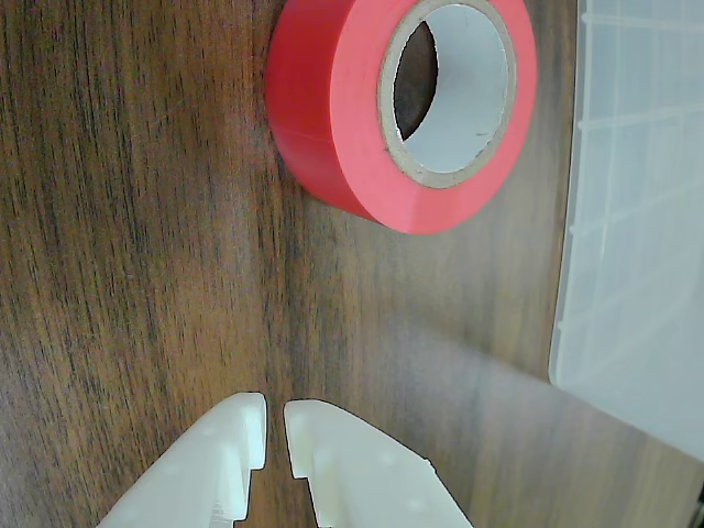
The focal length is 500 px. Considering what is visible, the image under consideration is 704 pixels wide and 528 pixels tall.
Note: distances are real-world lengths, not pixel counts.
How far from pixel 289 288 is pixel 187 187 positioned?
1.88 inches

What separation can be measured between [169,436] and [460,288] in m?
0.127

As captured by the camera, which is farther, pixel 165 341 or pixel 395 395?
pixel 395 395

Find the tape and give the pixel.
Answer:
(341, 121)

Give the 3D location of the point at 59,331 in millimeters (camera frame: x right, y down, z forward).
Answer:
(-80, 23, 123)

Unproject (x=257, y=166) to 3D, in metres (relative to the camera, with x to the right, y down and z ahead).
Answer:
(-0.024, -0.024, 0.143)

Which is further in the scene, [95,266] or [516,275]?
[516,275]

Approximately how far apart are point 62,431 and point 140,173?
8.6 centimetres

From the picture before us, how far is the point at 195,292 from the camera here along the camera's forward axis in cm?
14.4

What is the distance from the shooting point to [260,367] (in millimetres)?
164

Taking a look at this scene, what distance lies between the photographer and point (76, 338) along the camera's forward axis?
0.127 meters

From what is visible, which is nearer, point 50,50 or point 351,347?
point 50,50

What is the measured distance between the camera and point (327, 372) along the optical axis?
0.182m

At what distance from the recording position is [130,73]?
0.376 feet

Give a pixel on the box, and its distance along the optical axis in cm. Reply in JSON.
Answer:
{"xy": [638, 220], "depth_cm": 24.4}

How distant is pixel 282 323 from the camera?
164mm

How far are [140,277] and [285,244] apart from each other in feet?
0.151

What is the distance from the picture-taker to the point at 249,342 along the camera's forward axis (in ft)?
0.521

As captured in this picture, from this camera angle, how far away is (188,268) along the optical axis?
0.462 ft
